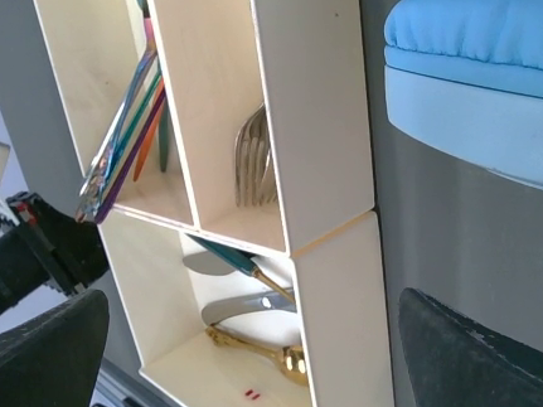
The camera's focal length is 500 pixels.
**Left or right of the gripper: the shiny gold spoon?**
Going by the photo, right.

**How far does the hand need to go straight ahead to be even with the shiny gold spoon? A rough figure will do.**
Looks like 0.08 metres.

